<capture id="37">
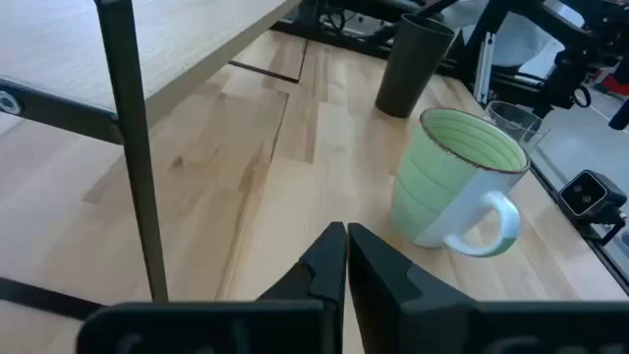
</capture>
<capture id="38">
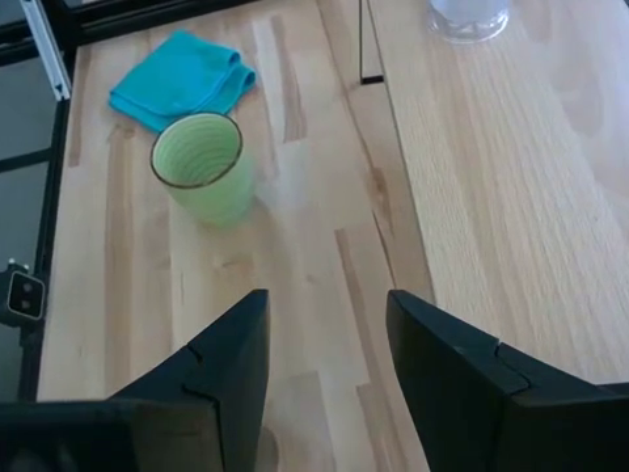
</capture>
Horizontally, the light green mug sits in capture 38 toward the left.
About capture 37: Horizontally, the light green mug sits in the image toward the right.
